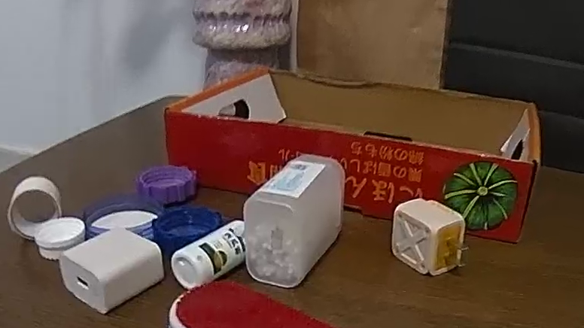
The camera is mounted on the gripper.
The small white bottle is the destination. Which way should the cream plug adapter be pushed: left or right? left
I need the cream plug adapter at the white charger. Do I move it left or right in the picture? left
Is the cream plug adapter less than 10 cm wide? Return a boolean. true
